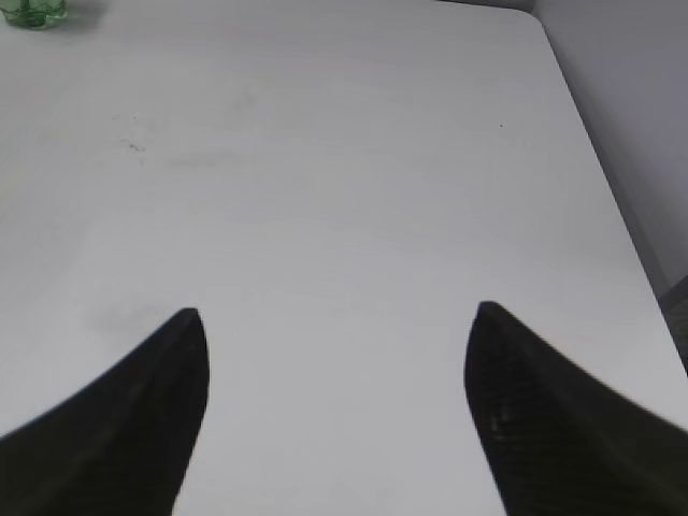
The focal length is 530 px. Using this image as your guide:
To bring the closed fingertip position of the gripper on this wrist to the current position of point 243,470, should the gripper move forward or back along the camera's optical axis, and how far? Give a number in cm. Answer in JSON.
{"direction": "forward", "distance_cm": 16.7}

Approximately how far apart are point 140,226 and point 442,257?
220 mm

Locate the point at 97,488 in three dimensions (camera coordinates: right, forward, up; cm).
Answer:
(-3.2, 6.7, -3.2)

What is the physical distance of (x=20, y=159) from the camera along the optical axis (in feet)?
1.32

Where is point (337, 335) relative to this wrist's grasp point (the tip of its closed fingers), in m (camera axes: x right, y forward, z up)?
(-0.005, 0.223, -0.038)

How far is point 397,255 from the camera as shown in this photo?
0.39 metres

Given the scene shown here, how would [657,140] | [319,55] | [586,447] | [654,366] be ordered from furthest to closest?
1. [319,55]
2. [657,140]
3. [654,366]
4. [586,447]

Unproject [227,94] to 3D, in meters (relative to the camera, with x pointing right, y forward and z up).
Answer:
(-0.107, 0.478, 0.130)

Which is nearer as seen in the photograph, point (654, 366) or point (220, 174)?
point (654, 366)

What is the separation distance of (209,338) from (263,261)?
6.7 centimetres

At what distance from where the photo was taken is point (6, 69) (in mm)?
463

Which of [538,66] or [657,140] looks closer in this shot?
[657,140]

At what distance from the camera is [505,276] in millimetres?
390

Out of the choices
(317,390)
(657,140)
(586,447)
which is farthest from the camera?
(657,140)

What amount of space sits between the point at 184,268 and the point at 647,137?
0.41 metres

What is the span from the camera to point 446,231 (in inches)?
16.12

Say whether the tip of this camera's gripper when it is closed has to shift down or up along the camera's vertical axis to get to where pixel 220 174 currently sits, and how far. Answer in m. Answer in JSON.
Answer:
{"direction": "up", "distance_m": 0.076}

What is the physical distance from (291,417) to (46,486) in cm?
26.0

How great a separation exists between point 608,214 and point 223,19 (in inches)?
16.41

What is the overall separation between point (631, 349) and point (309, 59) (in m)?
0.38

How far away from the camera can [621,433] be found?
72mm

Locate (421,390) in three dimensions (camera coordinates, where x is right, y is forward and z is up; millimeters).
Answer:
(47, 328, -95)

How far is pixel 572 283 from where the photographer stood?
1.292 feet

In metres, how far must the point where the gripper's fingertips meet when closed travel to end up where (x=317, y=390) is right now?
0.21

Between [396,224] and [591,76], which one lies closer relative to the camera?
[396,224]

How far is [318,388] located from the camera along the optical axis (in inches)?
12.65

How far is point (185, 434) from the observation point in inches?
4.12
